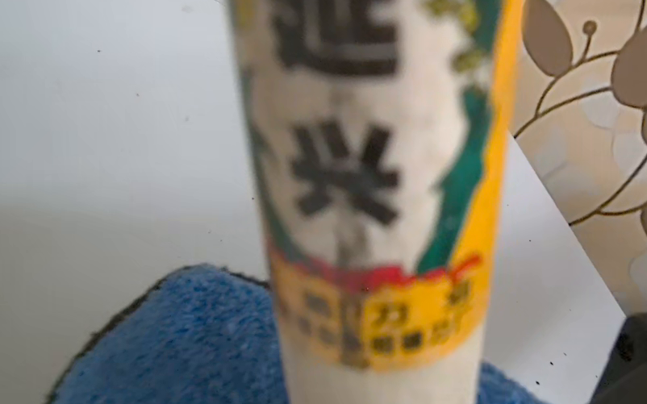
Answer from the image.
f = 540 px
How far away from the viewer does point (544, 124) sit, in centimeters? 68.7 centimeters.
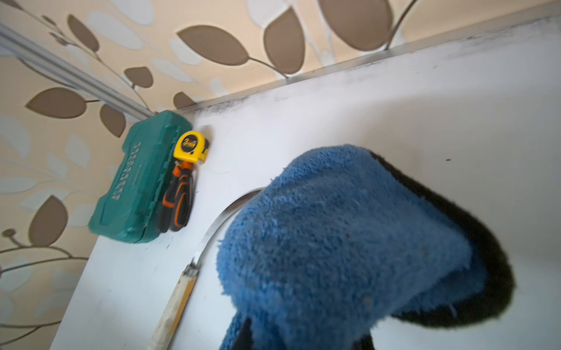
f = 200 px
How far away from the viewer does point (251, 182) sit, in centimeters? 29.1 centimeters.
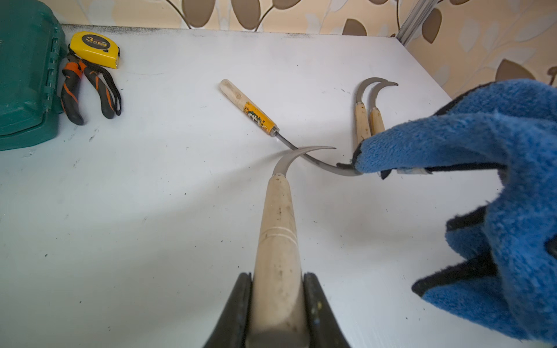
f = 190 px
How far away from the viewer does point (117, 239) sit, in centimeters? 22.2 centimeters.
